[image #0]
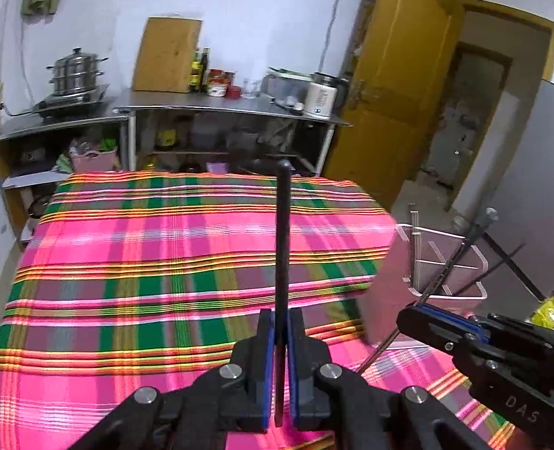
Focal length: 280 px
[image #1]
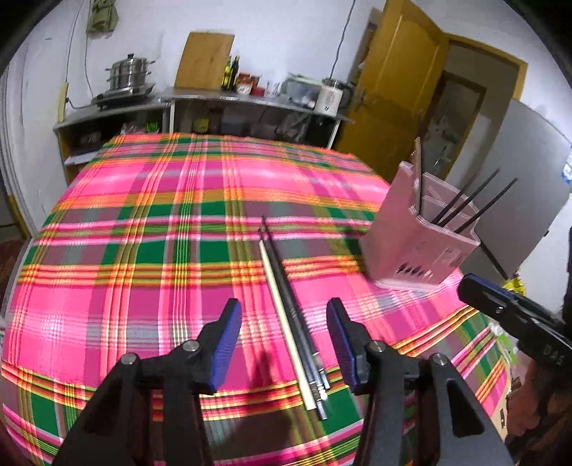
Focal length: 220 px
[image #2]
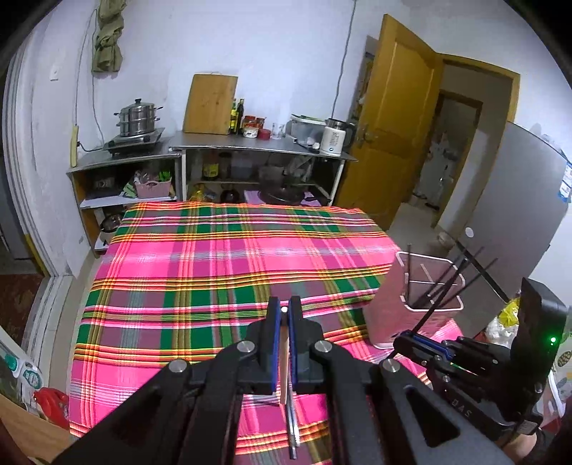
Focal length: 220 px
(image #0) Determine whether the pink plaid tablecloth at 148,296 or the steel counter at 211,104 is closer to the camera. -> The pink plaid tablecloth is in front.
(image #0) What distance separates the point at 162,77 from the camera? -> Maybe 125.2 cm.
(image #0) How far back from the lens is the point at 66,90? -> The depth is 86.3 cm.
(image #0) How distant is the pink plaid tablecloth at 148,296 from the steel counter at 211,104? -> The distance is about 108.9 cm.
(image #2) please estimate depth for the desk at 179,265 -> It's 39.1 cm away.
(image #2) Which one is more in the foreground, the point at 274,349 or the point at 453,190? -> The point at 274,349 is closer to the camera.
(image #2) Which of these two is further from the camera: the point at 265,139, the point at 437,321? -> The more distant is the point at 265,139.
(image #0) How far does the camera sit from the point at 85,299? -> Close to 28.5 cm.
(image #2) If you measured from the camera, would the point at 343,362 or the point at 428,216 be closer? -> The point at 343,362 is closest.
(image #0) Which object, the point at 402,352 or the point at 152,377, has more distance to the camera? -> Farther: the point at 402,352
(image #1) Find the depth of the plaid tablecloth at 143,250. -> Around 21.9 cm.
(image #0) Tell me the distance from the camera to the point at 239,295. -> Close to 35.7 cm.
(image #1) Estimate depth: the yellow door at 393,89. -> It's roughly 118.0 cm from the lens.
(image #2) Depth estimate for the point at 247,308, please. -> Maybe 35.1 cm.
